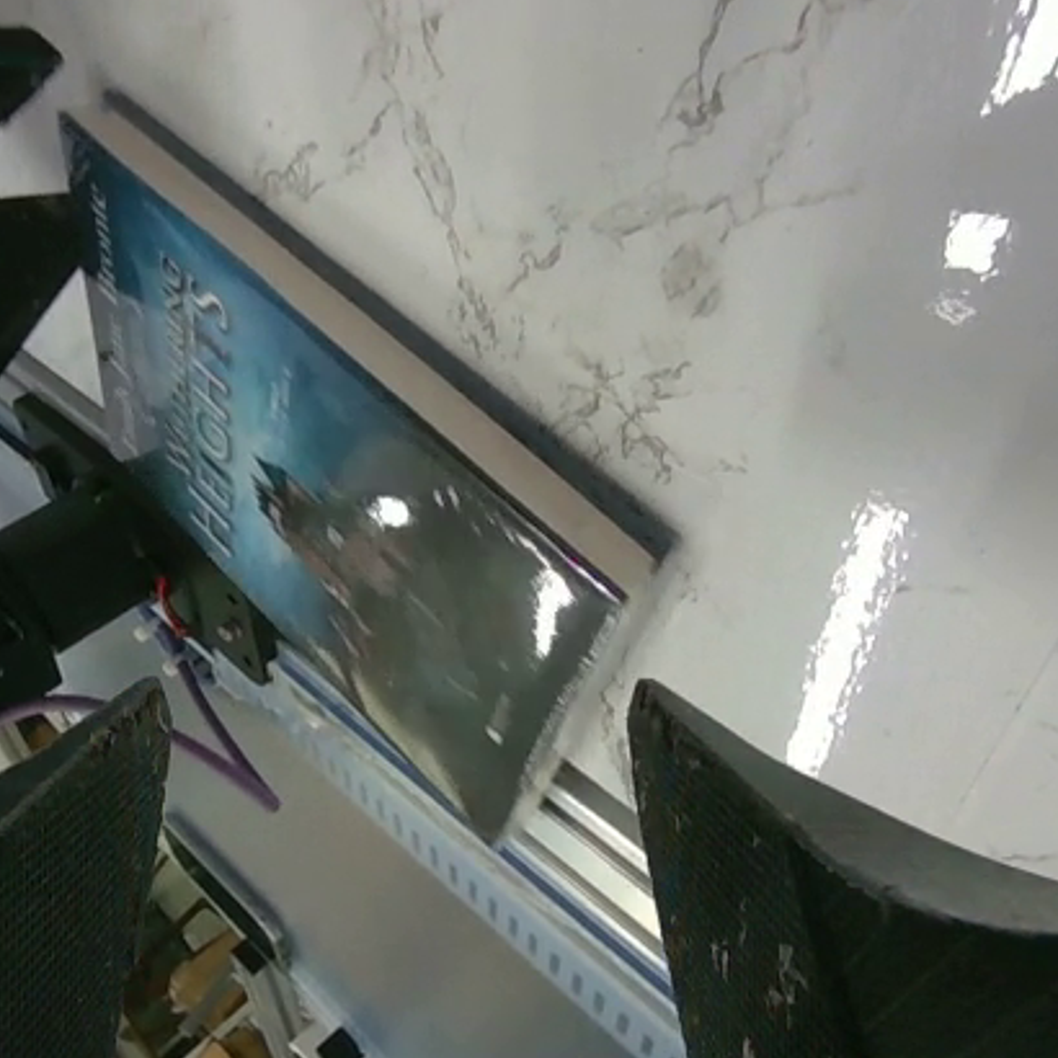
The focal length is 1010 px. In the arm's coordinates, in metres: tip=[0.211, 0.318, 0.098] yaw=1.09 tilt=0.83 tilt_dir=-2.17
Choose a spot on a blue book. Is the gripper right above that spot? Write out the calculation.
Blue book: pixel (409, 545)
Spot straight below the gripper: (741, 441)
Error right in the image ≈ -0.071 m
Error up in the image ≈ -0.064 m
Image right, in the arm's axes = (cos(yaw), sin(yaw)) = (cos(1.09), sin(1.09)) = (0.462, 0.887)
Image up, in the arm's axes = (-sin(yaw), cos(yaw)) = (-0.887, 0.462)
Move = error right × image right + error up × image up = -0.071 × (0.462, 0.887) + (-0.064) × (-0.887, 0.462) = (0.024, -0.093) m
Goal = tip + move = (0.211, 0.318) + (0.024, -0.093) = (0.235, 0.225) m
Length of the move = √(0.024² + (-0.093)²) = 0.096 m
Lined up (within 0.02 m)? 0.096 ≥ 0.02, so no
